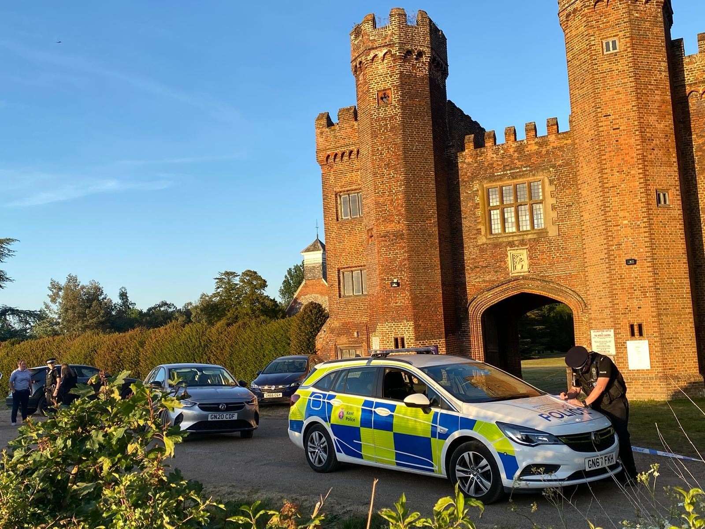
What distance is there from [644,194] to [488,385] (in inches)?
446

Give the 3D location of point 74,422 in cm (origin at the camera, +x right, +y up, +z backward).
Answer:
(-177, -100, -422)

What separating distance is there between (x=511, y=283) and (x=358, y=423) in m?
12.7

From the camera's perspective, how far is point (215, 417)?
12625mm

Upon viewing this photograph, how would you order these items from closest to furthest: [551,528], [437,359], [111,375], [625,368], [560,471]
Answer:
1. [551,528]
2. [111,375]
3. [560,471]
4. [437,359]
5. [625,368]

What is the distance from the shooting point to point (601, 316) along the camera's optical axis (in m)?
18.0

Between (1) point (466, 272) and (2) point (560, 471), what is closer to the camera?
(2) point (560, 471)

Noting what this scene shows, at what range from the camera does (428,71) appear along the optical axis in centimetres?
2100

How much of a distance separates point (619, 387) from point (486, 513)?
2.48 metres

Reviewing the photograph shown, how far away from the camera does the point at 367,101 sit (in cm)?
2120

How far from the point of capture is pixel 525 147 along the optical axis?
2038cm

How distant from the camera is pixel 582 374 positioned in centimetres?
832

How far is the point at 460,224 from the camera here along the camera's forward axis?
21.2 meters

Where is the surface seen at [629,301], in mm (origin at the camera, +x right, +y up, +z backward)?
(7275, -967, -17453)

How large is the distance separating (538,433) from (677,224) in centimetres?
1288

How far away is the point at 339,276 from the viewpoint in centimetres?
2333

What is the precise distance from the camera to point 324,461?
9234 millimetres

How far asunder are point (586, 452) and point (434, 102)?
626 inches

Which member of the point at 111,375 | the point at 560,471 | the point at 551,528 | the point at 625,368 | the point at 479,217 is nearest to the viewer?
the point at 551,528

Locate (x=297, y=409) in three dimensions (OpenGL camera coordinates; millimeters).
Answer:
(-818, -2165, -9906)

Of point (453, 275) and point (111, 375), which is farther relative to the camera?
point (453, 275)

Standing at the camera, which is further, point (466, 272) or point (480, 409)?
point (466, 272)

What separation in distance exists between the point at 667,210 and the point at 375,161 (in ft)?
27.6
